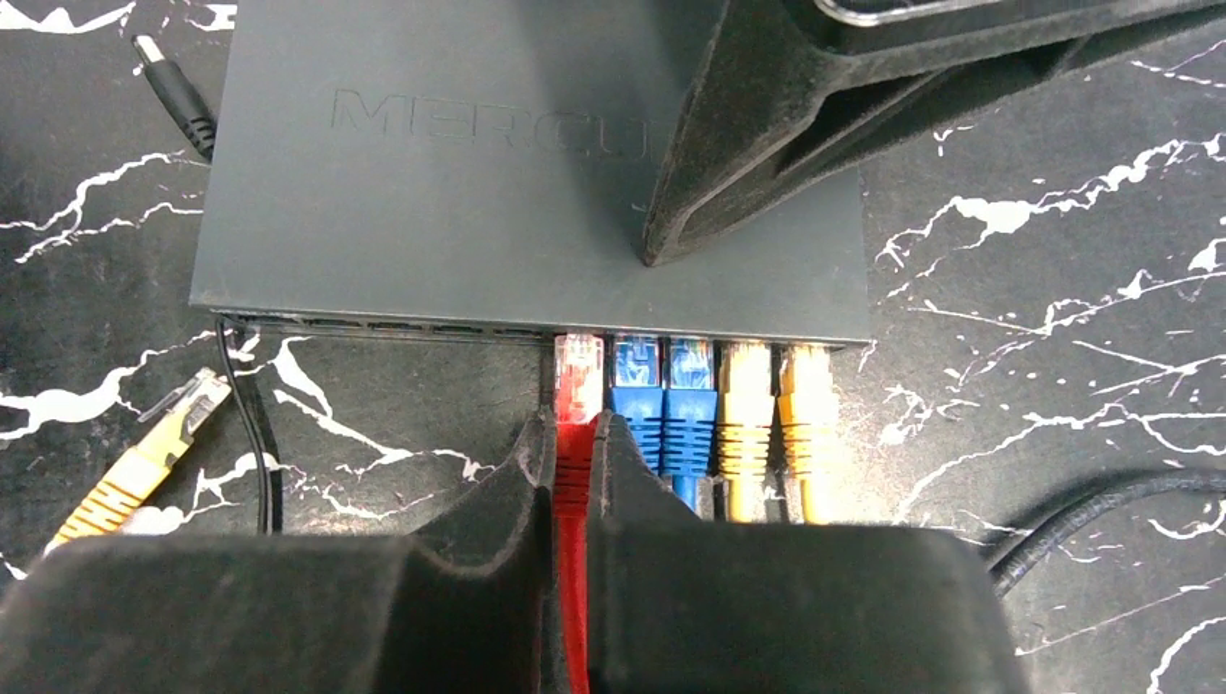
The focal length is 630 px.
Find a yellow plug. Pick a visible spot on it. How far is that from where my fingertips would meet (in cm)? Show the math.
Where the fingertips would meet: at (580, 428), depth ≈ 14.9 cm
Yellow plug: at (746, 404), depth ≈ 15.8 cm
Ahead = object depth - fingertip depth = 15.8 - 14.9 = 0.9 cm
Right of the fingertips ≈ 4.1 cm
Down from the fingertips ≈ -0.5 cm
Distance = √(ahead² + right² + down²) = √(0.9² + 4.1² + (-0.5)²) = 4.2 cm
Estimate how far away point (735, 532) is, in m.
0.034
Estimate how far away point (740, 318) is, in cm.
15.3
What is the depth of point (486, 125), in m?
0.152
